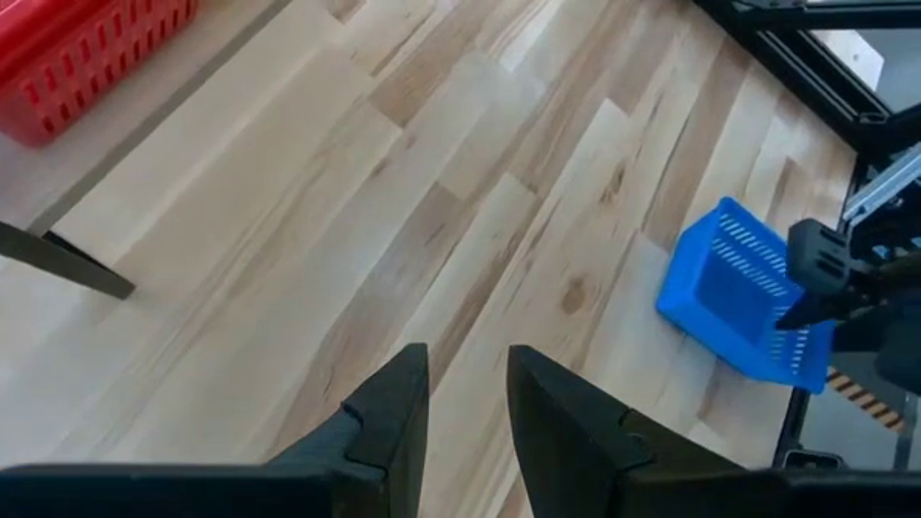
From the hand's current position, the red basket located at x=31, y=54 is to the left.
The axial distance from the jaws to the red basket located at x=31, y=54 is 4.9 centimeters.
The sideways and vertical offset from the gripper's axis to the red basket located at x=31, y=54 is 11.8 centimeters left and 6.8 centimeters up.
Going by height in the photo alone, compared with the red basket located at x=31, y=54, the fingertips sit lower.
